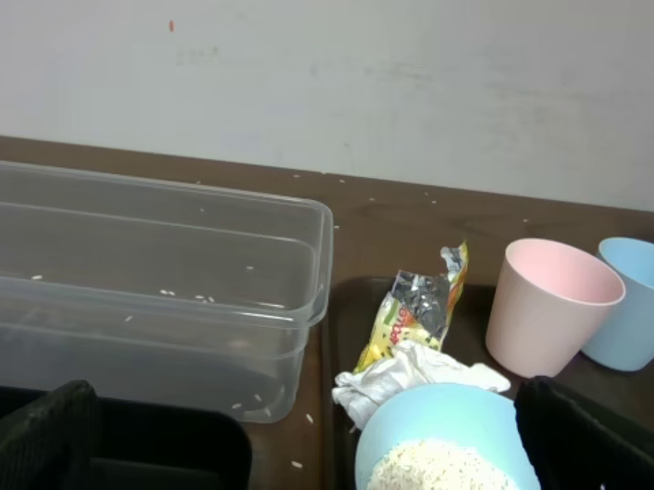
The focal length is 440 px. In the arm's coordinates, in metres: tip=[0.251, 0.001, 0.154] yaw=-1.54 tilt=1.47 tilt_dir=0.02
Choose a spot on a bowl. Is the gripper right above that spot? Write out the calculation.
Bowl: at (450, 436)
Where the gripper would land: below the image
Error right in the image ≈ 0.097 m
Error up in the image ≈ 0.091 m
Image right, in the arm's axes = (cos(yaw), sin(yaw)) = (cos(-1.54), sin(-1.54)) = (0.031, -1.000)
Image up, in the arm's axes = (-sin(yaw), cos(yaw)) = (1.000, 0.031)
Move = error right × image right + error up × image up = 0.097 × (0.031, -1.000) + 0.091 × (1.000, 0.031) = (0.094, -0.094) m
New position = tip + move = (0.251, 0.001) + (0.094, -0.094) = (0.345, -0.093) m
Distance to move = √(0.094² + (-0.094)²) = 0.133 m
Lined up (within 0.02 m)? 0.133 ≥ 0.02, so no
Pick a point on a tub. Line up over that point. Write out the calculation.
Tub: at (102, 272)
Where the gripper would land: below the image
Error right in the image ≈ -0.153 m
Error up in the image ≈ 0.232 m
Image right, in the arm's axes = (cos(yaw), sin(yaw)) = (cos(-1.54), sin(-1.54)) = (0.031, -1.000)
Image up, in the arm's axes = (-sin(yaw), cos(yaw)) = (1.000, 0.031)
Move = error right × image right + error up × image up = -0.153 × (0.031, -1.000) + 0.232 × (1.000, 0.031) = (0.227, 0.160) m
New position = tip + move = (0.251, 0.001) + (0.227, 0.160) = (0.478, 0.161) m
Distance to move = √(0.227² + 0.160²) = 0.278 m
Already lined up (within 0.02 m)? 0.278 ≥ 0.02, so no
